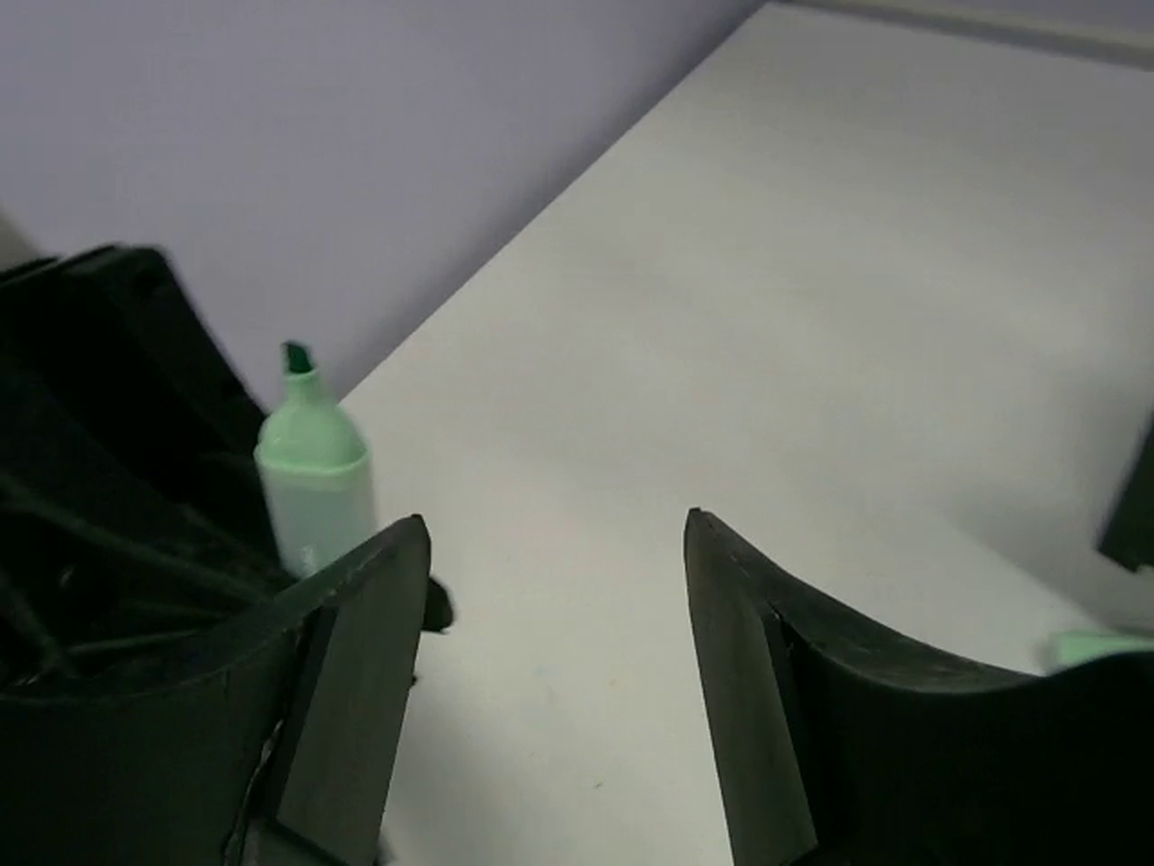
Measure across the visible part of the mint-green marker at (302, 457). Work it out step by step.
Real size ~ 2.2 cm
Opposite edges: (260, 469), (364, 442)
Size in the image = sqrt((364 - 260)**2 + (469 - 442)**2) = 107 px
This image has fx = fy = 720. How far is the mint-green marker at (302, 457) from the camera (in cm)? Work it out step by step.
Distance = focal length * real size / size in the image = 720 * 2.2 / 107 = 14.8 cm
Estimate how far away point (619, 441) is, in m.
0.494
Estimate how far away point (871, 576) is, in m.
0.380
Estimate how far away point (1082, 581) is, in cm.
33.8
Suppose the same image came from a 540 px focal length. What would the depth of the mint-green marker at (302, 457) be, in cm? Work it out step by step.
Distance = focal length * real size / size in the image = 540 * 2.2 / 107 = 11.1 cm
